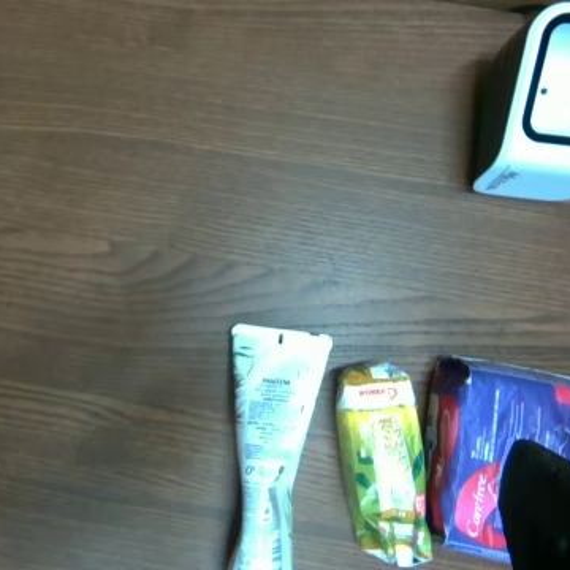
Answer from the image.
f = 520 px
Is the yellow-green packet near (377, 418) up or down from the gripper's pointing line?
In the tool frame, pointing straight at the yellow-green packet near (377, 418) requires the gripper to move down.
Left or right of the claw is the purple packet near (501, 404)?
The purple packet near (501, 404) is positioned to the gripper's right.
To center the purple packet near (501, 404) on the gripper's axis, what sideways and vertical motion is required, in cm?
To line the gripper up with the purple packet near (501, 404) in its own frame, it should move 19.0cm right and 15.4cm down.
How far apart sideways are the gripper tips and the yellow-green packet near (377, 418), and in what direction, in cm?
Seen from the wrist camera, the yellow-green packet near (377, 418) is offset from the fingertips by 10.9cm right.
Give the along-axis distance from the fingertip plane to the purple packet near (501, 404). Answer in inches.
Along the gripper's pointing direction, the purple packet near (501, 404) lies ahead of the fingertips by 8.3in.
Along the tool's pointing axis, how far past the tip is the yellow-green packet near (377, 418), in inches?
Along where the gripper points, the separation between its tips and the yellow-green packet near (377, 418) is 8.5in.
